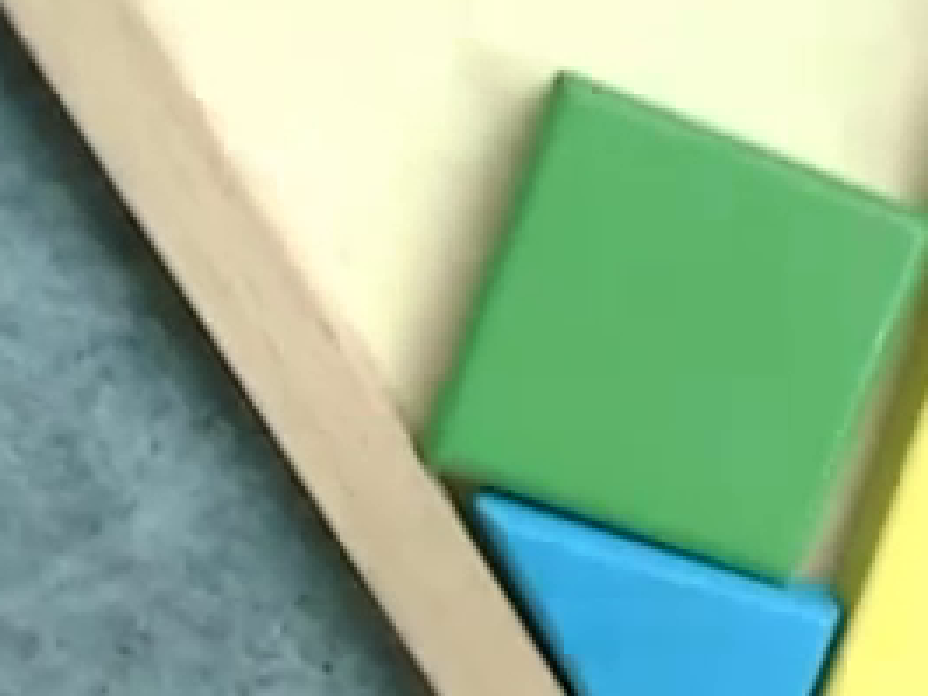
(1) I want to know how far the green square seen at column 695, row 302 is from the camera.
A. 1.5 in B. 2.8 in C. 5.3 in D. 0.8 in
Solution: C. 5.3 in
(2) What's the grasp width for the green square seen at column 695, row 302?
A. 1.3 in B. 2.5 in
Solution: A. 1.3 in
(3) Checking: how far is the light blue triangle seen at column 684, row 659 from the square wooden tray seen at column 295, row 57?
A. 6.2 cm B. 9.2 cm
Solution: A. 6.2 cm
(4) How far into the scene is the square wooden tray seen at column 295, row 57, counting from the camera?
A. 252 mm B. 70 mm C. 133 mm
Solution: C. 133 mm
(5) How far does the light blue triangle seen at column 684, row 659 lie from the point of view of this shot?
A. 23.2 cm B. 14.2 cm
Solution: B. 14.2 cm
